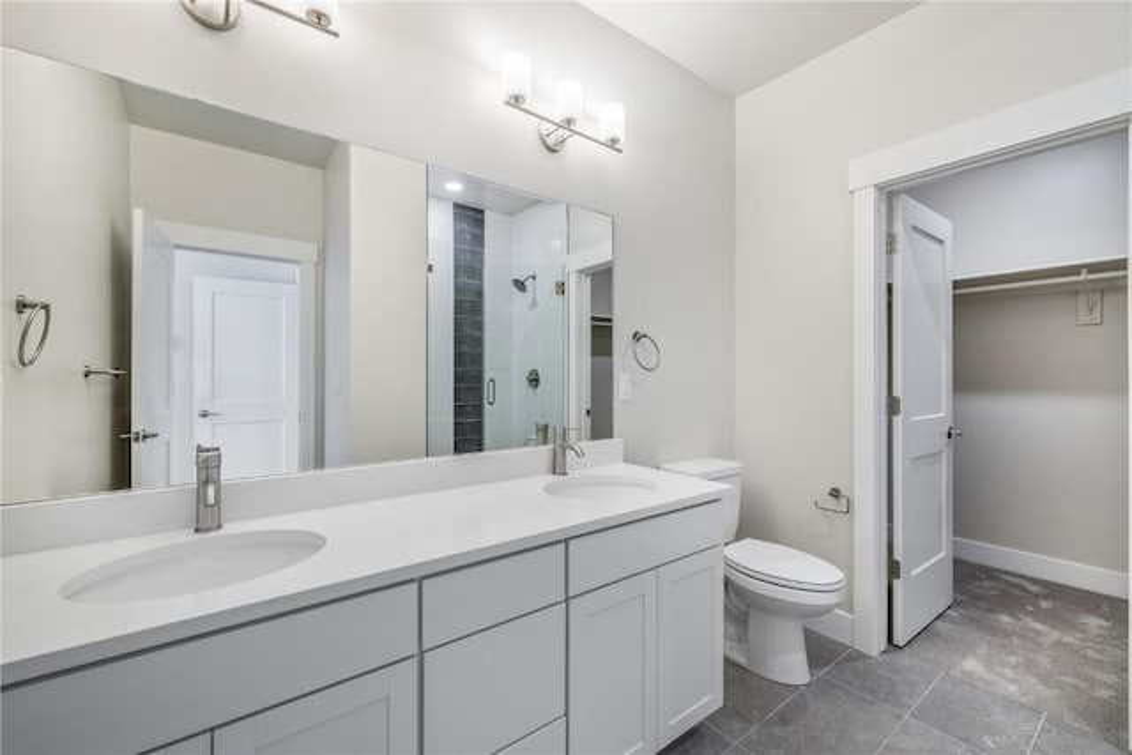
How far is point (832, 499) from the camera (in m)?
2.150
